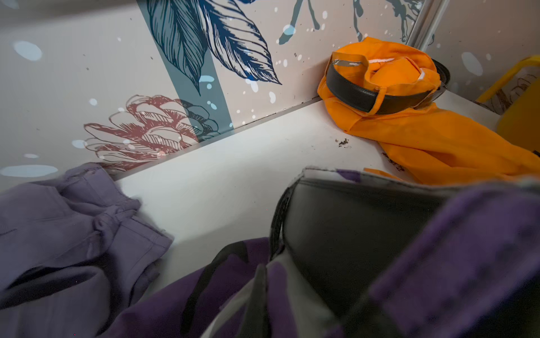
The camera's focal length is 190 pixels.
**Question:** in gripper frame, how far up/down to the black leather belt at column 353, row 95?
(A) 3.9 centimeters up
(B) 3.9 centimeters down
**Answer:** A

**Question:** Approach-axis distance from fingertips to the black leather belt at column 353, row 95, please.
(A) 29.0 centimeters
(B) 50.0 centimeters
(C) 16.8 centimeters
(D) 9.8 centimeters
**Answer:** A

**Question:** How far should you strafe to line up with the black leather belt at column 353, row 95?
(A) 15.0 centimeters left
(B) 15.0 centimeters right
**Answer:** B

